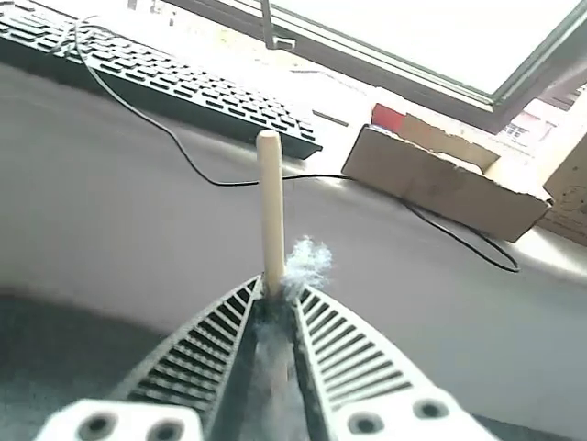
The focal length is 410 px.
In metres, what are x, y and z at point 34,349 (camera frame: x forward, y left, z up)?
(0.442, 0.276, -0.137)

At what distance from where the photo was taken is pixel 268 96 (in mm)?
424

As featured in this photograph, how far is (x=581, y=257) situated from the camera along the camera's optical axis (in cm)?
45.0

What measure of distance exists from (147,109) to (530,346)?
496 millimetres

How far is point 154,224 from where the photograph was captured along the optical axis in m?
0.439

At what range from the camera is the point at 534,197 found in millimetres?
360

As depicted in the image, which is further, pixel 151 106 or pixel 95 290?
pixel 95 290

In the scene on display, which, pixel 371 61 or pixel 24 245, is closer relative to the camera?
pixel 24 245

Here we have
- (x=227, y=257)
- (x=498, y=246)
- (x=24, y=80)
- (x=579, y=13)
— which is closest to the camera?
(x=24, y=80)

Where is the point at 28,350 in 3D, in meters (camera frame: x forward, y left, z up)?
(0.439, 0.281, -0.137)

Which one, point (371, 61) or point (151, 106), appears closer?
point (151, 106)

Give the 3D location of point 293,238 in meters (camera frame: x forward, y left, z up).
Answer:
(0.436, -0.001, -0.018)

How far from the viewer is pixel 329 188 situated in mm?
367

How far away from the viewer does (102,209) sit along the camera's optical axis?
1.416ft

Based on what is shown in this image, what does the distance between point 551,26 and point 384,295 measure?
1.629ft

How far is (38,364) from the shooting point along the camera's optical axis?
43.1 cm

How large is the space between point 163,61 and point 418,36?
1.466ft

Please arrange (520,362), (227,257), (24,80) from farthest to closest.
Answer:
(520,362), (227,257), (24,80)

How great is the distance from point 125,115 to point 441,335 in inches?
16.44

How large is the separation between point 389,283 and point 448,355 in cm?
14.1

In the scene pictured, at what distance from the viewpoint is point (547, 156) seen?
46.9cm

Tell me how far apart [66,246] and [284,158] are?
0.898ft

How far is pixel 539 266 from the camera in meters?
0.412
